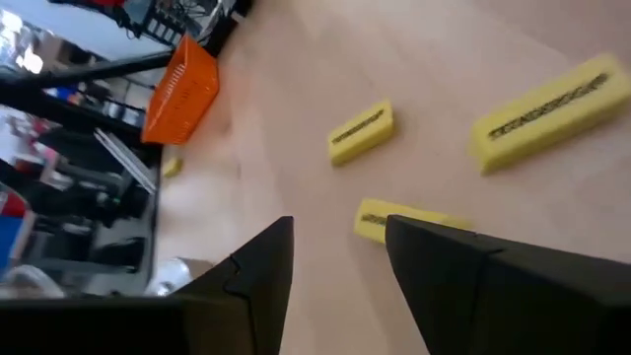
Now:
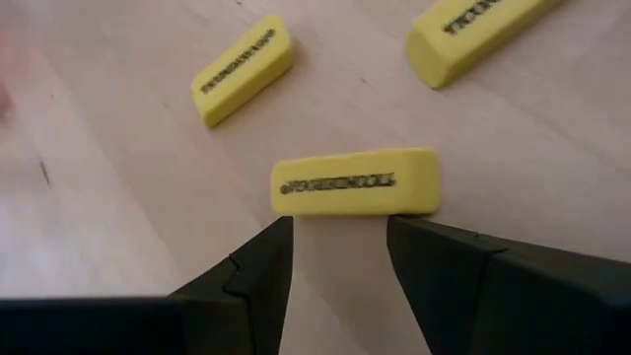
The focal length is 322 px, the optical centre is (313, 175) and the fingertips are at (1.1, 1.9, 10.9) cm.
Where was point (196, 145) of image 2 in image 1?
[324, 177]
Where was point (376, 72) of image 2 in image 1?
[447, 151]
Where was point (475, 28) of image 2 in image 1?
[509, 138]
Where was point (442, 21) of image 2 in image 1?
[489, 127]
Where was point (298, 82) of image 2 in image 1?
[395, 148]
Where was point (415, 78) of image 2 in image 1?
[471, 162]
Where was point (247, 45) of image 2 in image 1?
[367, 117]
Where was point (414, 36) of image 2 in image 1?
[472, 133]
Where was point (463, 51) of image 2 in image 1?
[499, 153]
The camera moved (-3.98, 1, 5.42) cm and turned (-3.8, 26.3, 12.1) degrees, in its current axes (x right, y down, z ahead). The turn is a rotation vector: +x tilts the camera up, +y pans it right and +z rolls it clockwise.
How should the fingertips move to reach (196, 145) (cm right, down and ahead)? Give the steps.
Match in image 1: (324, 177)
Lens distortion: small
Corrected for the turn = (324, 177) rotated by (3.8, -26.3, -12.1) degrees = (166, 169)
Parallax in x = 166 - 196 = -30 px
Pixels from centre = 166 - 313 = -147 px
Depth = (focal length × move right - pixels from centre × move ahead) / parallax = (322 × (-3.98) - (-147) × 5.42) / (-30) = (-1281.56 - (-796.74)) / (-30) = -484.82 / (-30) = 16.2 cm
Right of the camera = (x - centre x) × depth / focal length = (196 - 313) × 16.2 / 322 = -5.9 cm
Down from the camera = (y - centre y) × depth / focal length = (145 - 175) × 16.2 / 322 = -1.5 cm
From the fingertips = (right, down, depth) - fingertips = (-5.9, -1.5, 16.2) - (1.1, 1.9, 10.9) = (-7.0, -3.4, 5.3) cm
Is that point where the fingertips would close? no
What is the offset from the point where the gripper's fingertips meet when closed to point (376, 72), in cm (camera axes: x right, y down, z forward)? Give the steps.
Match in image 1: (447, 151)
Lens distortion: small
Corrected for the turn = (447, 151) rotated by (3.8, -26.3, -12.1) degrees = (284, 121)
Parallax in x = 284 - 376 = -92 px
Pixels from centre = 284 - 313 = -29 px
Depth = (focal length × move right - pixels from centre × move ahead) / parallax = (322 × (-3.98) - (-29) × 5.42) / (-92) = (-1281.56 - (-157.18)) / (-92) = -1124.38 / (-92) = 12.2 cm
Right of the camera = (x - centre x) × depth / focal length = (376 - 313) × 12.2 / 322 = 2.4 cm
Down from the camera = (y - centre y) × depth / focal length = (72 - 175) × 12.2 / 322 = -3.9 cm
From the fingertips = (right, down, depth) - fingertips = (2.4, -3.9, 12.2) - (1.1, 1.9, 10.9) = (1.3, -5.8, 1.3) cm
Is that point where the fingertips would close? no
